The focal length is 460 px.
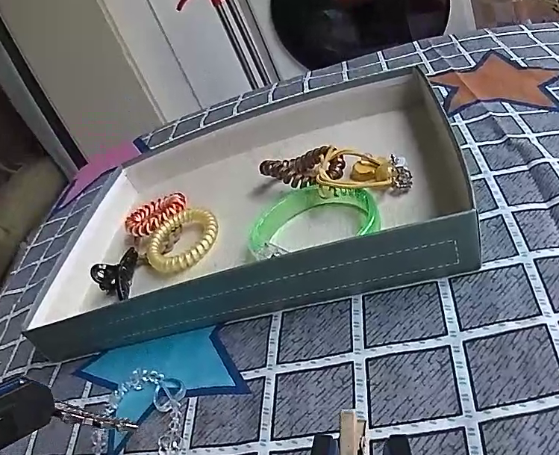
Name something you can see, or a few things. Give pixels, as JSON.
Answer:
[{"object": "clear bead chain", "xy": [144, 444]}]

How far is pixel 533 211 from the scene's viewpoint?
22.2 centimetres

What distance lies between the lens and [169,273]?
299mm

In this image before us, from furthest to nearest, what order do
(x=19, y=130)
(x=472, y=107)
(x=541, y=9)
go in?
(x=19, y=130) → (x=541, y=9) → (x=472, y=107)

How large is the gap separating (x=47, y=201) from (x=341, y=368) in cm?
117.2

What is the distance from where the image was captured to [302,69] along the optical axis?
1328 millimetres

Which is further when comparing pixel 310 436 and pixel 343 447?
pixel 310 436

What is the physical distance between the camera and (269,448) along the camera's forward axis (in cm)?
17.6

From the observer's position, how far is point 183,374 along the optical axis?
0.755ft

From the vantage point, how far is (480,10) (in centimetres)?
119.8

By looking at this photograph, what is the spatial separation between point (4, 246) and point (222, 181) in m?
0.832

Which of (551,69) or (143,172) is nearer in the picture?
(551,69)

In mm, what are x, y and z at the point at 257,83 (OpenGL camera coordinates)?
(-66, 382, -1174)

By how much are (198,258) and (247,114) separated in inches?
6.27

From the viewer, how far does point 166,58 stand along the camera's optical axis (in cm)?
127.6

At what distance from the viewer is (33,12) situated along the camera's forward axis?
0.946m

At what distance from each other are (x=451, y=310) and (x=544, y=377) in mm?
55

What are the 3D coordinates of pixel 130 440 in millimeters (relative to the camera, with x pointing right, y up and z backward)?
(-81, -104, -211)
